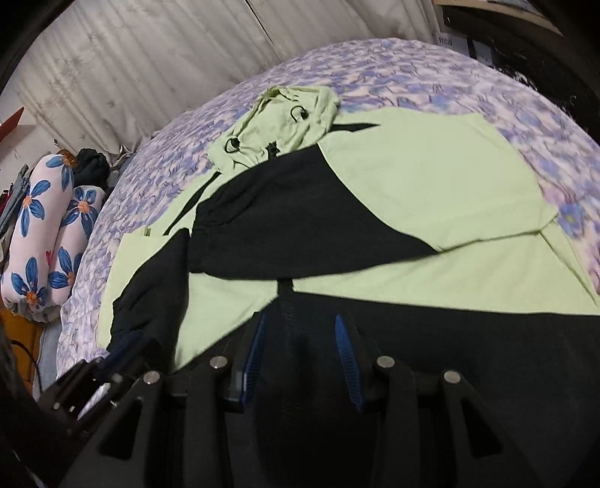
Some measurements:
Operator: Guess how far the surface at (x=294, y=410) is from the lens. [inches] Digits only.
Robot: 5.2
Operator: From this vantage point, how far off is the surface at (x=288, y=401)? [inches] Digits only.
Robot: 5.4
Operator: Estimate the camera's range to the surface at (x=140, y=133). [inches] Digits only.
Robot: 38.9
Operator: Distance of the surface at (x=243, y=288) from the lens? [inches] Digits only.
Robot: 8.3
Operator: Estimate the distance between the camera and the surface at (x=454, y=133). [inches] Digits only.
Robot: 8.4
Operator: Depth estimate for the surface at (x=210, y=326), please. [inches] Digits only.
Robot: 7.8
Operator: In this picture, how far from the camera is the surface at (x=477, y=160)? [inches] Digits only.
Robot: 7.0
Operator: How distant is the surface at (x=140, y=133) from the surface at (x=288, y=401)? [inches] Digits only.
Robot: 61.1
